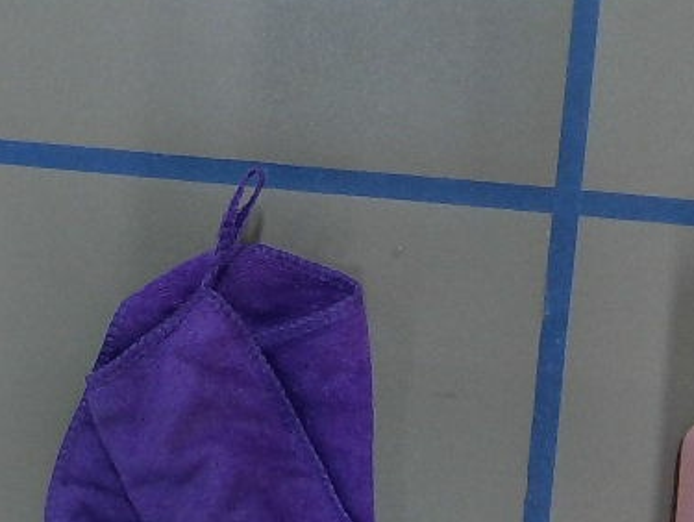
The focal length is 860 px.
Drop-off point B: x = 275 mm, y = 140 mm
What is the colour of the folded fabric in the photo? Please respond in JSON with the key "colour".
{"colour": "purple"}
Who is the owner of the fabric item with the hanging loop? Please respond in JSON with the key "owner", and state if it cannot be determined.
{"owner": "cannot be determined from the photo"}
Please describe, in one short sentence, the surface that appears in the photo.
It is a plain grey surface marked with crossing strips of blue tape.
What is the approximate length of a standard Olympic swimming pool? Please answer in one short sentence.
A standard Olympic swimming pool is 50 metres long.
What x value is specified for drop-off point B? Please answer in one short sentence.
The x value specified for drop-off point B is 275 mm.
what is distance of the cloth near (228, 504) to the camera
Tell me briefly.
31.1cm from the camera.
